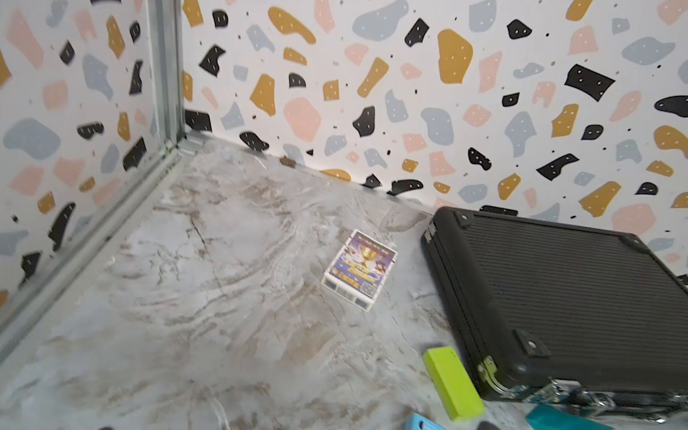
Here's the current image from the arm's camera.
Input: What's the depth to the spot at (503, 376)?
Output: Approximately 12.4 inches.
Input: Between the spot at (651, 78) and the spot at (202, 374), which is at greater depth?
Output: It would be the spot at (651, 78).
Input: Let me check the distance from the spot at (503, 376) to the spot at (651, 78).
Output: I'd say 15.0 inches.
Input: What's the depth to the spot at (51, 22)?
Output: Roughly 11.8 inches.
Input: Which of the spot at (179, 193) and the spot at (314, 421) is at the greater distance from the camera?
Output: The spot at (179, 193), I'd say.
